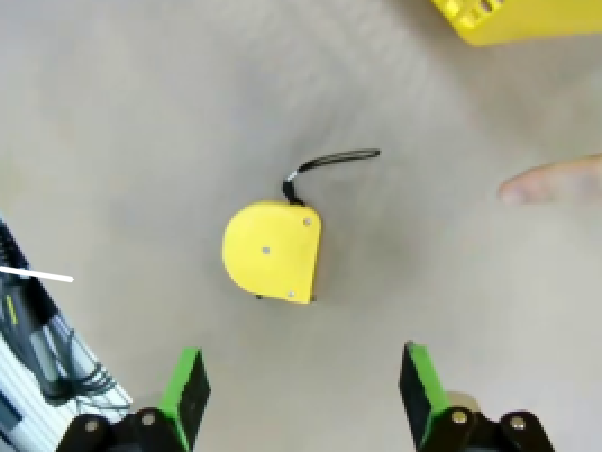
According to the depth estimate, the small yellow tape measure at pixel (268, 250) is 229 millimeters from the camera.
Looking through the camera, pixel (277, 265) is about 231 millimeters away.
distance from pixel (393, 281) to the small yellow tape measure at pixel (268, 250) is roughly 86 millimeters
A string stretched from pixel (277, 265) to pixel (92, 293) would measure 156 millimeters.
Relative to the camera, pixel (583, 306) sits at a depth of 244 millimeters.
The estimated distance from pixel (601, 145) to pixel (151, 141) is 319 millimeters.
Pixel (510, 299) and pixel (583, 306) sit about 73 millimeters from each other.
